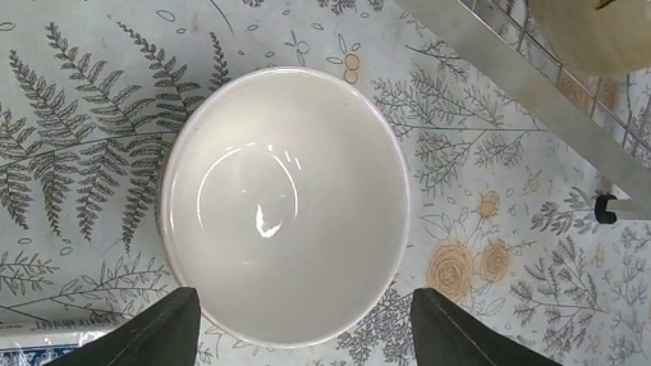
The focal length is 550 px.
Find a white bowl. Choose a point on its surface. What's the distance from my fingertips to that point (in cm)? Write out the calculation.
Where the fingertips would meet: at (307, 293), depth ≈ 14.9 cm
White bowl: at (284, 204), depth ≈ 28.9 cm
Ahead = object depth - fingertip depth = 28.9 - 14.9 = 14.0 cm
Right of the fingertips ≈ -1.4 cm
Down from the fingertips ≈ -2.9 cm
Total distance = sqrt(ahead^2 + right^2 + down^2) = sqrt(14.0^2 + (-1.4)^2 + (-2.9)^2) = 14.4 cm
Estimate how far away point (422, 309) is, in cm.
13.6
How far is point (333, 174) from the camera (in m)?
0.282
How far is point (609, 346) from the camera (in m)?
0.446
